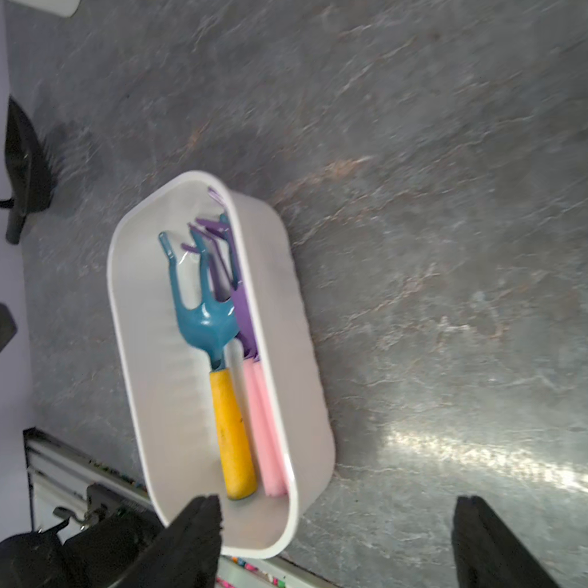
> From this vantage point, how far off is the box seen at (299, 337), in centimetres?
Around 27.3 centimetres
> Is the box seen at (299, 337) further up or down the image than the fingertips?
Up
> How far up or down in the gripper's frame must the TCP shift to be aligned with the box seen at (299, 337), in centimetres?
Down 5.4 centimetres
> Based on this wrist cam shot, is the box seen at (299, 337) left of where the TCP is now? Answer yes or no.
Yes
